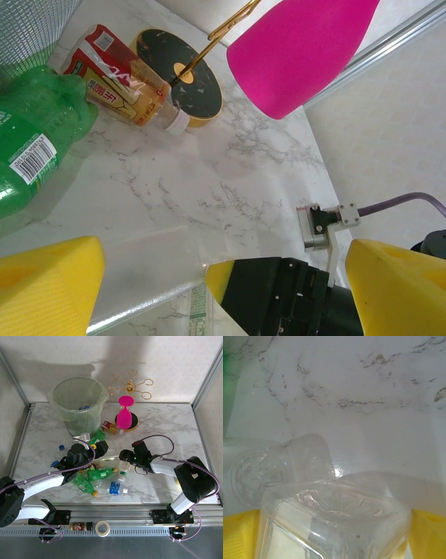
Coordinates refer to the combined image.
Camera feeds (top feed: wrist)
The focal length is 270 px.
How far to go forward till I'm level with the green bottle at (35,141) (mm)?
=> 89 millimetres forward.
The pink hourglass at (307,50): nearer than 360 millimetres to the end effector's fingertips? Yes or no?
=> yes
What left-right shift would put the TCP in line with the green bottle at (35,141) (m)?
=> 0.122 metres left.
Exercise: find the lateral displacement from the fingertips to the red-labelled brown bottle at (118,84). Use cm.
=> Just about 10.4 centimetres left.
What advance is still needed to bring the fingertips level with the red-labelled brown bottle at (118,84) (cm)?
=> 19.7 centimetres more.
